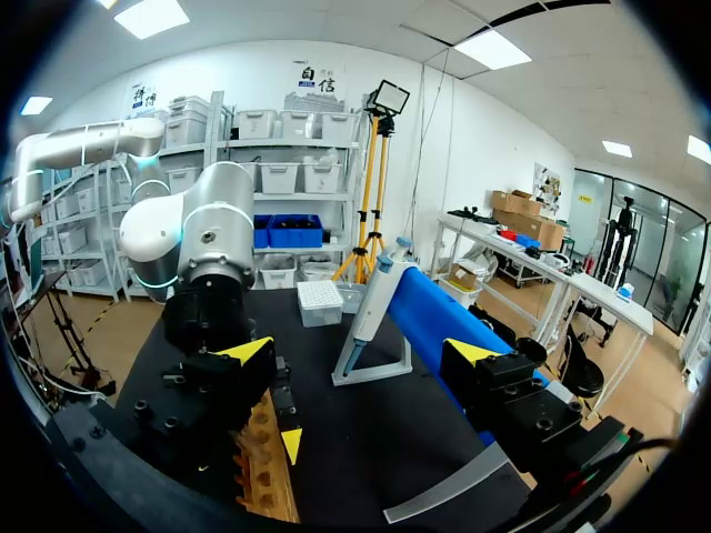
[request] Compute the depth of the surface at 352,163 in camera coordinates. Answer in m.
[reply] Approximately 1.98 m.
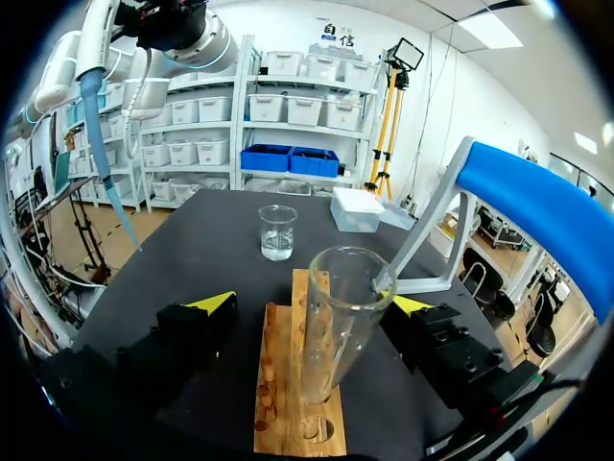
[request] Compute the depth of the surface at 282,264 in camera coordinates. Answer in m.
[reply] Approximately 0.35 m.
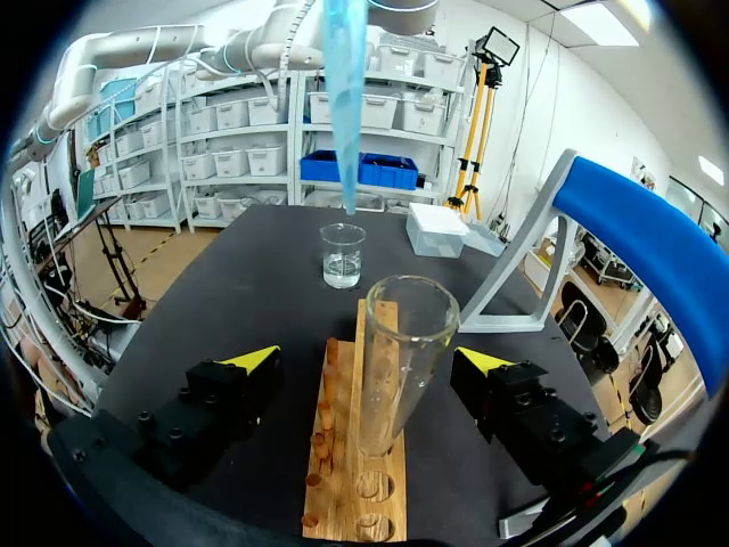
[request] Compute the depth of the surface at 221,206 in camera coordinates. Answer in m.
[reply] Approximately 1.80 m.
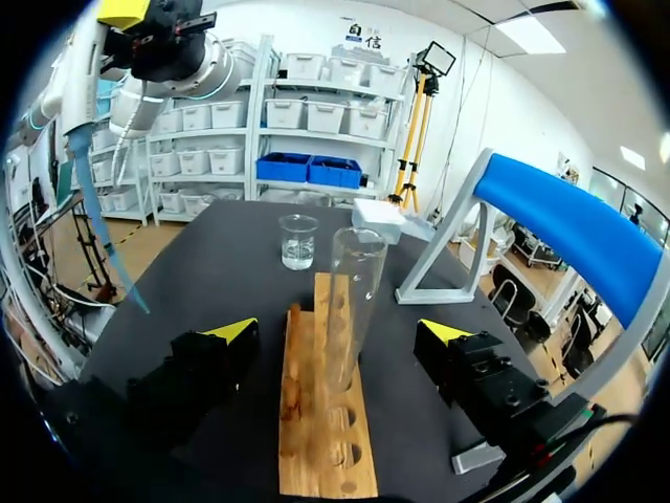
[request] Compute the depth of the surface at 353,153 in camera coordinates. Answer in m.
[reply] Approximately 2.14 m.
